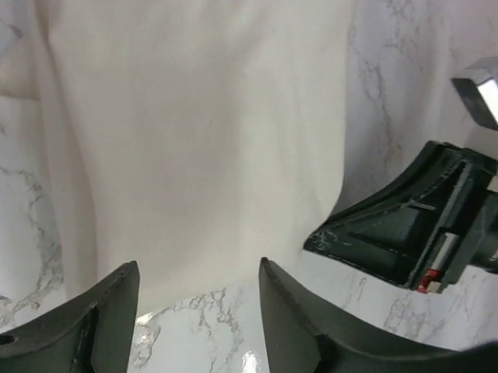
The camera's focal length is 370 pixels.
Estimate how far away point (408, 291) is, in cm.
39.7
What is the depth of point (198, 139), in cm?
20.4
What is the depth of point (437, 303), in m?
0.429
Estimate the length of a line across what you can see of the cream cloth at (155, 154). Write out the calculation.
Real size ≈ 19.1 cm
Edges: (41, 154), (343, 154)
Apparent size = 343 - 41 = 302 px
